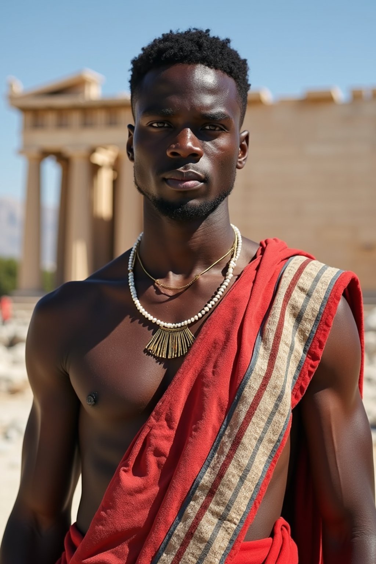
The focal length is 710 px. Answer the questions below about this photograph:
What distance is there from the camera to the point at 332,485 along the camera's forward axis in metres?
2.12

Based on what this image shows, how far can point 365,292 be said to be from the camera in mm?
23375

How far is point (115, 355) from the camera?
2299 millimetres

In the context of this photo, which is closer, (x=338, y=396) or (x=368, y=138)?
(x=338, y=396)

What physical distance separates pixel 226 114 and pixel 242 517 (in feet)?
4.06

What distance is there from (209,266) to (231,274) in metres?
0.09

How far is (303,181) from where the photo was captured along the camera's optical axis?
25.8 metres

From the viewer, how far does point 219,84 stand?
2307 mm

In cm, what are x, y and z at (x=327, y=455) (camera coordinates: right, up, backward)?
(41, -51, -210)

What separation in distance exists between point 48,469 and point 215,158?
119 cm

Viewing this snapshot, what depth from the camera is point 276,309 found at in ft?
7.10

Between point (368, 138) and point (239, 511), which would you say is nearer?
point (239, 511)

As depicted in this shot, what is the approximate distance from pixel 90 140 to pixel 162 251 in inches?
1024

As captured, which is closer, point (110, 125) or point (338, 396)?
point (338, 396)

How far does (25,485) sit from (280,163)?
80.3ft

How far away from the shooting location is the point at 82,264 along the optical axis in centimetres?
2778

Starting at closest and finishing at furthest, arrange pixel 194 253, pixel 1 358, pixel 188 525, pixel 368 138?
pixel 188 525, pixel 194 253, pixel 1 358, pixel 368 138

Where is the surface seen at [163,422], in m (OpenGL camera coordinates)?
(-0.07, -0.42, -2.09)

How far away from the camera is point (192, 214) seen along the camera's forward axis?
7.48ft

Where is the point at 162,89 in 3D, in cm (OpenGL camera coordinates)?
(-8, 62, -228)

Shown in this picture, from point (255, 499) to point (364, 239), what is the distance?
23802 mm

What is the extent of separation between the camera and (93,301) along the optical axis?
244cm

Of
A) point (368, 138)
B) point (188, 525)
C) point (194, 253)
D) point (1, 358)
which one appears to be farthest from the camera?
point (368, 138)
